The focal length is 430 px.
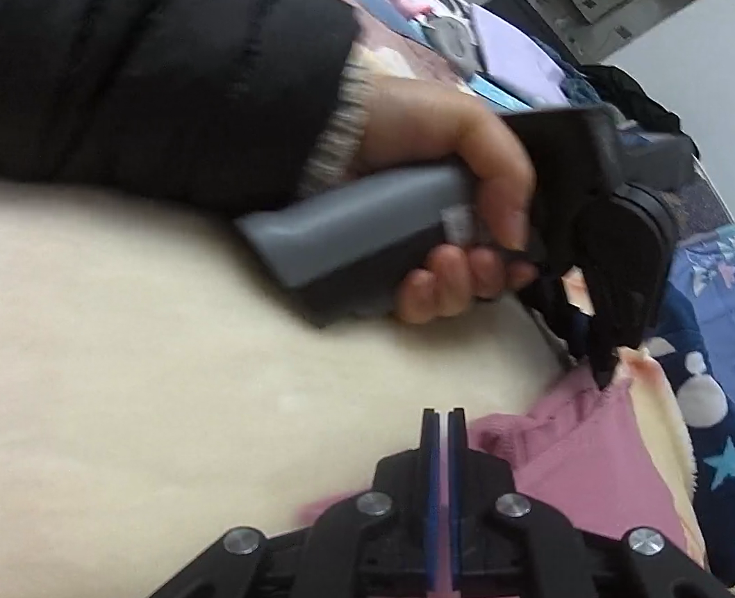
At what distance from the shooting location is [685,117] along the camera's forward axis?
1131 millimetres

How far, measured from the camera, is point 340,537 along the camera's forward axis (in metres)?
0.072

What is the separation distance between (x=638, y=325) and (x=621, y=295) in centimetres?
2.2

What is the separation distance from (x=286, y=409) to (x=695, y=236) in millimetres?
1226

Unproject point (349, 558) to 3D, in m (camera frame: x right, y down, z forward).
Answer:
(-0.005, 0.046, 0.066)

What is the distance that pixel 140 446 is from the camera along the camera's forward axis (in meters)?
0.087

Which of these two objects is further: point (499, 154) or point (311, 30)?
point (499, 154)

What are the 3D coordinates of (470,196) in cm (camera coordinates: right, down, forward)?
(3.5, -3.6, 14.1)

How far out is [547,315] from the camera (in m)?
0.228

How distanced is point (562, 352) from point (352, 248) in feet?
0.559

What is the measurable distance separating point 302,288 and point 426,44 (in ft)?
1.432

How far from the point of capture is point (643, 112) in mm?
1069

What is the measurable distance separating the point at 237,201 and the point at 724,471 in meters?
0.471

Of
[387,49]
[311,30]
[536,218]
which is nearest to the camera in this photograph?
[311,30]

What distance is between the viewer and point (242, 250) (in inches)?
5.36

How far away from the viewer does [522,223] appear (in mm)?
139

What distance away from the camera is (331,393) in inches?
5.12

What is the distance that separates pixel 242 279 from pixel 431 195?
6.7 centimetres

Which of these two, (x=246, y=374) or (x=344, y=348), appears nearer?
(x=246, y=374)

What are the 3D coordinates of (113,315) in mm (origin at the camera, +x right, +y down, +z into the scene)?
(-68, 4, 98)

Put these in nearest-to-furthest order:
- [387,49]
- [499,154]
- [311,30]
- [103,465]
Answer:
1. [103,465]
2. [311,30]
3. [499,154]
4. [387,49]

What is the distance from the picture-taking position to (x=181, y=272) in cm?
11.8

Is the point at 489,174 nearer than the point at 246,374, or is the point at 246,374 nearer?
the point at 246,374
